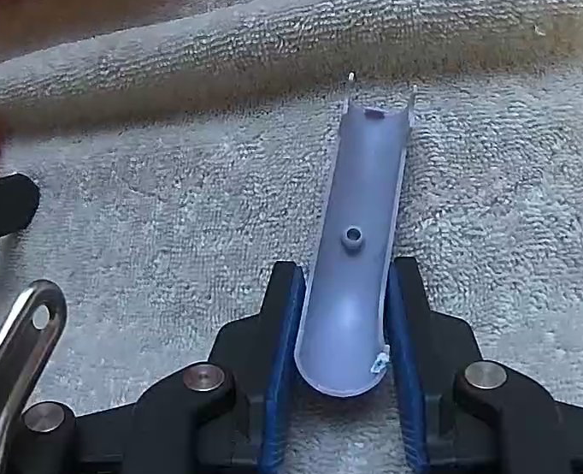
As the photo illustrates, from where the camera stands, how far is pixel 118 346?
14.4 centimetres

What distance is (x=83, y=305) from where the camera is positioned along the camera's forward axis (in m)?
0.153

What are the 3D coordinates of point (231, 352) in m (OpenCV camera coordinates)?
(-0.011, 0.021, 0.095)

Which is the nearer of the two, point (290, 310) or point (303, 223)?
point (290, 310)

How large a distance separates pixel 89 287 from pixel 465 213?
11.1 centimetres

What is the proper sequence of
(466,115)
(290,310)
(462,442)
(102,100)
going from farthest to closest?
(102,100), (466,115), (290,310), (462,442)

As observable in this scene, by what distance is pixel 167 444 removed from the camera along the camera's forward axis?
0.233ft

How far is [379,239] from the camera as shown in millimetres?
123

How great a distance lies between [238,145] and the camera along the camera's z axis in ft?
0.496

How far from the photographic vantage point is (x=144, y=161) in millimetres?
160

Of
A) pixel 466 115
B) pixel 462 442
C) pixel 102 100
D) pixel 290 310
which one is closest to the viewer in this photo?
pixel 462 442

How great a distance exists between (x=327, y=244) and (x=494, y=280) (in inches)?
1.62

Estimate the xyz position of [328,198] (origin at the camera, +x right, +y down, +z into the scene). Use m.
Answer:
(0.009, -0.009, 0.129)

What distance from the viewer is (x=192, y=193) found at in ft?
0.497

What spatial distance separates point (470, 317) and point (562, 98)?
2.51 inches

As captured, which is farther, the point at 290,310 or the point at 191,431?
the point at 290,310

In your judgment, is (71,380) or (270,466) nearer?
(270,466)

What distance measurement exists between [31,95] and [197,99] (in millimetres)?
67

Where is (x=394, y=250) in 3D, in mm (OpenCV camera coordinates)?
(25, 4, 129)

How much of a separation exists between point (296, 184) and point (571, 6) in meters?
0.092

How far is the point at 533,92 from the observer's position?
0.128 meters

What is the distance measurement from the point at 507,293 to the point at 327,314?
0.043 meters

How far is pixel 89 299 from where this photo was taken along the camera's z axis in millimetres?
153
